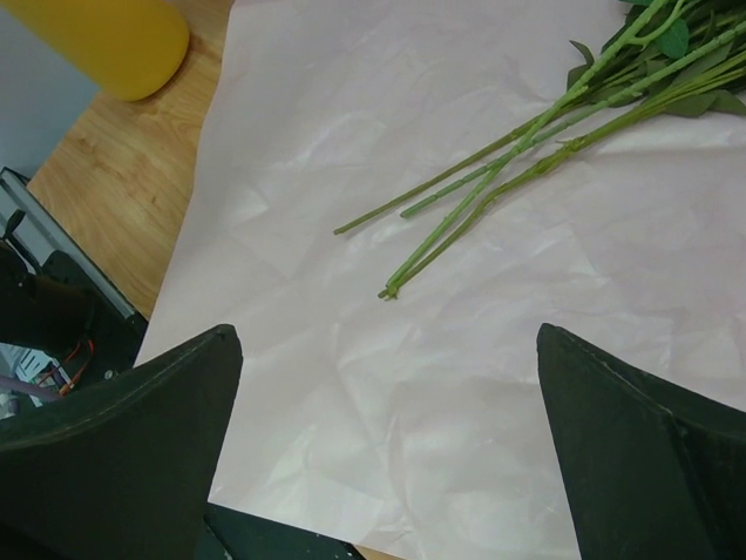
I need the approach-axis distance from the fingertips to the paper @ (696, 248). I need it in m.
0.117 m.

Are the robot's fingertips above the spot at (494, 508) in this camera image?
Yes.

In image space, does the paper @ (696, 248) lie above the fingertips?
Yes.

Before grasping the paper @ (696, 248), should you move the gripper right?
yes

